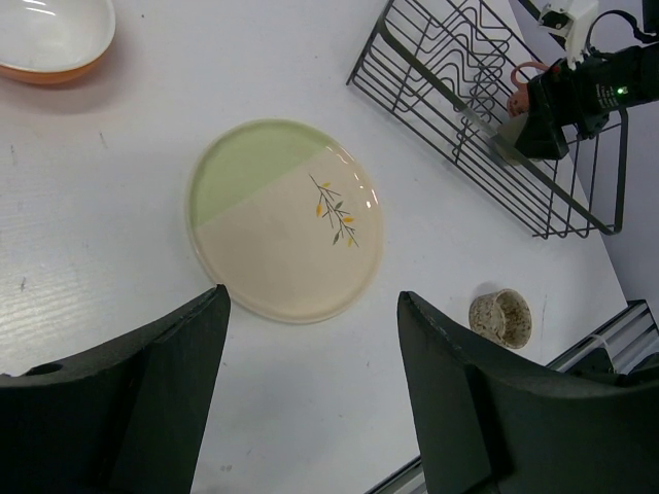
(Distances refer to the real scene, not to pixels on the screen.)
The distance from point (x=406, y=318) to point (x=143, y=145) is 12 in.
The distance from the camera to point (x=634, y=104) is 17 in.
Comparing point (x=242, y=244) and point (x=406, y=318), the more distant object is point (x=242, y=244).
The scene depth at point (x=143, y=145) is 14 in.
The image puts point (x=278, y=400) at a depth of 14 in.
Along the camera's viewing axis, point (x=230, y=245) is 15 in out.
